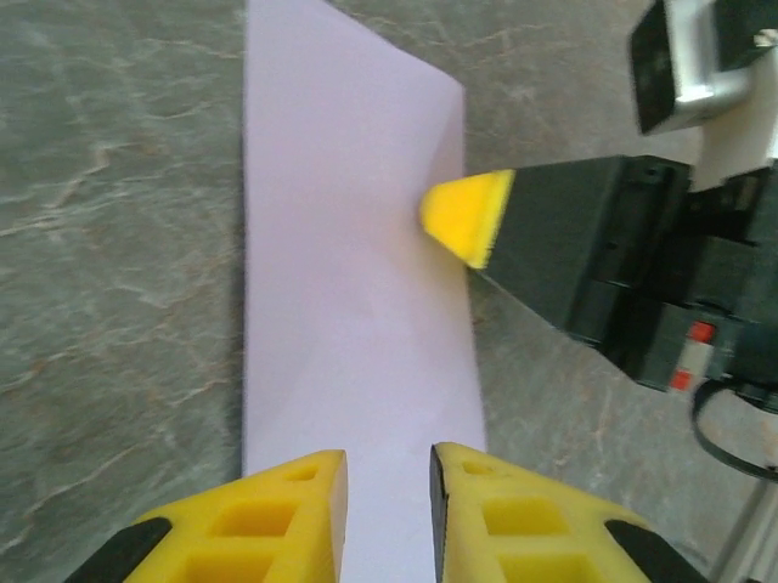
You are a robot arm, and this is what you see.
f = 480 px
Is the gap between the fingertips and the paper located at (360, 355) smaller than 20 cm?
Yes

